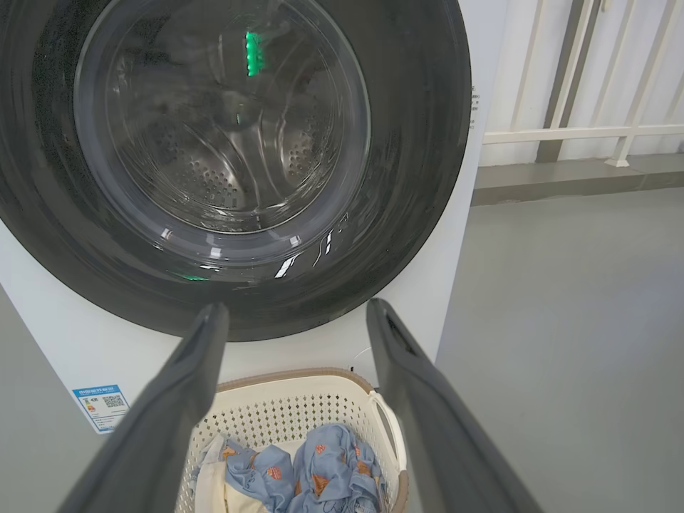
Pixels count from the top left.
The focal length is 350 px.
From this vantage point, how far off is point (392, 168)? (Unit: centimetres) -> 38.1 centimetres
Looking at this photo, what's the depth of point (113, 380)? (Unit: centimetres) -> 47.0 centimetres
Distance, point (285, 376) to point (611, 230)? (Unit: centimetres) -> 119.8 centimetres
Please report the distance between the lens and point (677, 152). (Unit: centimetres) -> 167.8 centimetres
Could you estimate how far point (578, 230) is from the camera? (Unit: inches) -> 47.4 inches
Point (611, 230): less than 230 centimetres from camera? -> yes
